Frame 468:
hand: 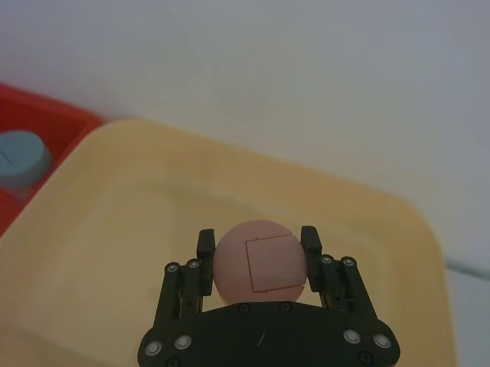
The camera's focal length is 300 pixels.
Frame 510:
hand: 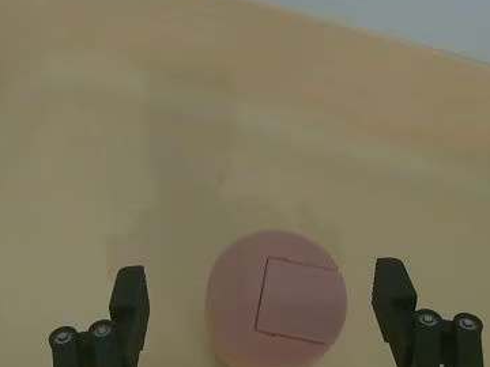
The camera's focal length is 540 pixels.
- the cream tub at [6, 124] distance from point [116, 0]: 9.4 cm
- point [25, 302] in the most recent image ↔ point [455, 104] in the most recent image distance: 23.9 cm
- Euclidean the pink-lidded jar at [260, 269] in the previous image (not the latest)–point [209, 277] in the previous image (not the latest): 2.6 cm
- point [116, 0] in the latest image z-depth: 27.9 cm
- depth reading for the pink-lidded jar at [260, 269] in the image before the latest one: 15.5 cm
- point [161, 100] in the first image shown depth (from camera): 29.2 cm
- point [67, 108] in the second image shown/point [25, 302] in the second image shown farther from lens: point [67, 108] in the second image shown
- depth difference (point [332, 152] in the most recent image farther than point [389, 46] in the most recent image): 4.6 cm
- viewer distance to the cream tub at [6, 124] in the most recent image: 30.0 cm
